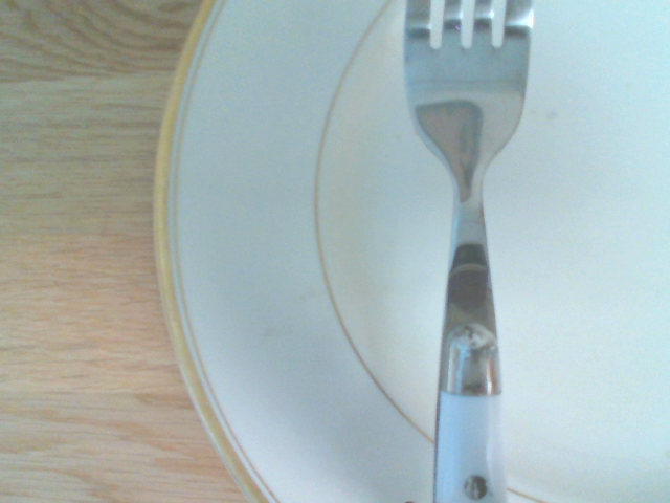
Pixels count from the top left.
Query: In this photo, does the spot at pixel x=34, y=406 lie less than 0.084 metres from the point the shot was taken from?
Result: no
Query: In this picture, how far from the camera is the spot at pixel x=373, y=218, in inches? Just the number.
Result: 7.1
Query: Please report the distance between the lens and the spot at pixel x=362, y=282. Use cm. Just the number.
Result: 18.0
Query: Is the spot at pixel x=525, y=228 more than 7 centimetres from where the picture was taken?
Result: yes
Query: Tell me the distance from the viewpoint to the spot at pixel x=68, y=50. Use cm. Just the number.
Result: 20.8
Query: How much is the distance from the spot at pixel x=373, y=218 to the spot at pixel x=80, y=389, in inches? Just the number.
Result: 4.3
